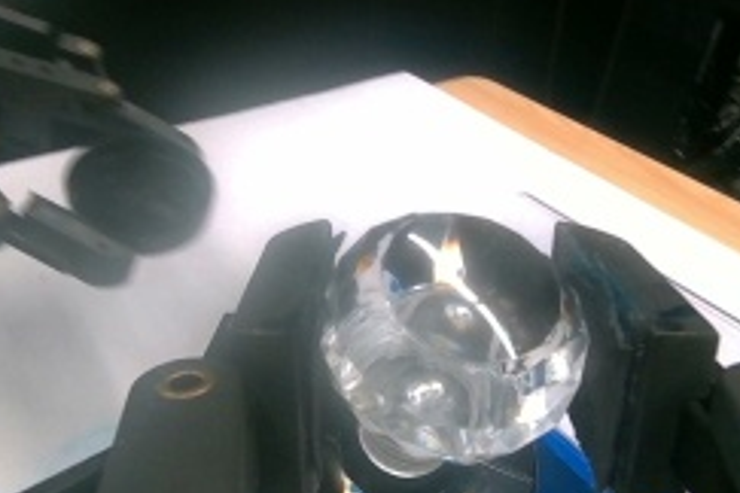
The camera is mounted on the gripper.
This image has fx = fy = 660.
Question: Please work out how wide the faceted crystal knob at x=455, y=333 is. Roughly is fine. Reply in plain English.
Answer: roughly 35 millimetres

Question: please estimate depth for the faceted crystal knob at x=455, y=333
Roughly is fine. Reply in plain English.
Answer: Its depth is about 89 millimetres.

